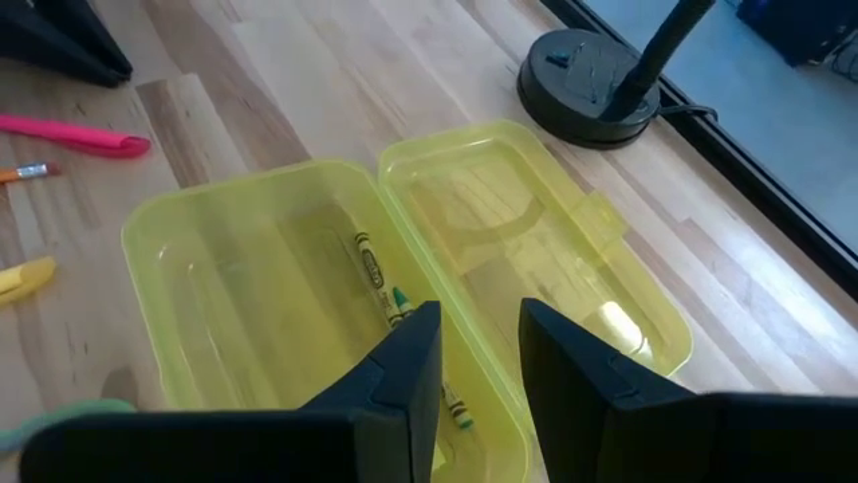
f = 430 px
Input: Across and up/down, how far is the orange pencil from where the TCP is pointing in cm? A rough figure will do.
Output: left by 26cm; up by 0cm
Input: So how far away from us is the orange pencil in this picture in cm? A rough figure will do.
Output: 27cm
